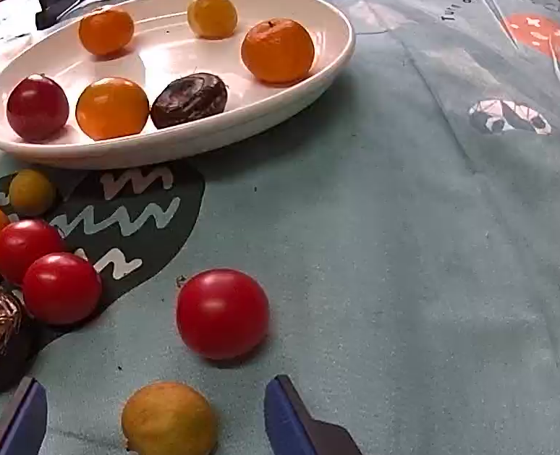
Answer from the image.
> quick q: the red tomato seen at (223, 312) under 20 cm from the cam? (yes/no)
Yes
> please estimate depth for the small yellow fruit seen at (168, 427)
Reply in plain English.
It's about 11.0 cm away.
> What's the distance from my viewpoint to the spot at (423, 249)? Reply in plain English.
17.7 cm.
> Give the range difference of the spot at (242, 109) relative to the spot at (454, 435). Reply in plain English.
By about 6.9 cm.
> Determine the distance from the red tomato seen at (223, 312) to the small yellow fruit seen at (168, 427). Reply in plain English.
4.0 cm or so.
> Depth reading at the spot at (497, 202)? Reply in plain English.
19.5 cm or so.
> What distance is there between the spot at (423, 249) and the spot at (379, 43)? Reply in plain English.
My estimate is 20.0 cm.
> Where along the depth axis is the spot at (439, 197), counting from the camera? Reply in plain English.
About 19.8 cm.
